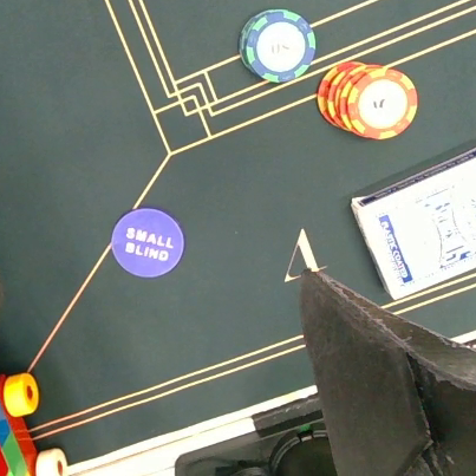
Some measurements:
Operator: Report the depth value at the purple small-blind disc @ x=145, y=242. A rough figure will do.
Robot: 0.33 metres
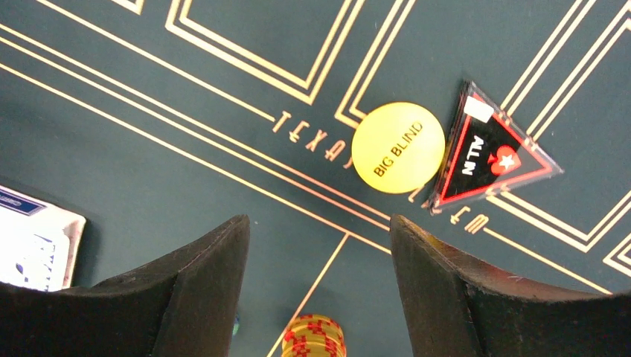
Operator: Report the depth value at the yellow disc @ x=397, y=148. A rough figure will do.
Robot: 0.17 metres
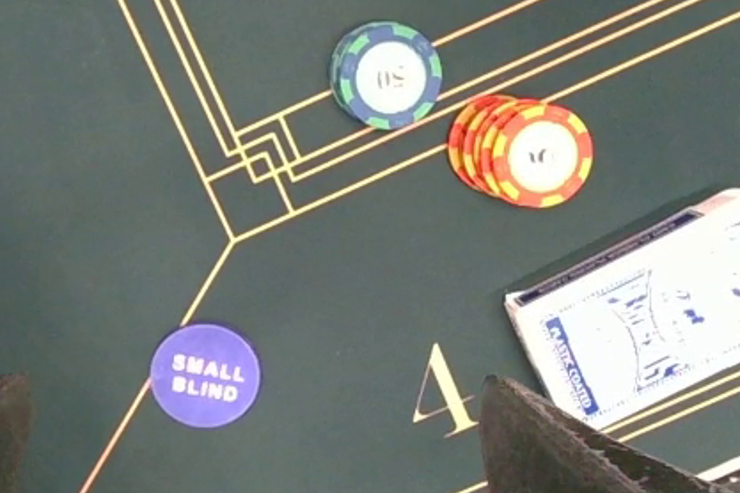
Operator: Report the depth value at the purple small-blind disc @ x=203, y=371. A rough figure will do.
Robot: 0.33 metres
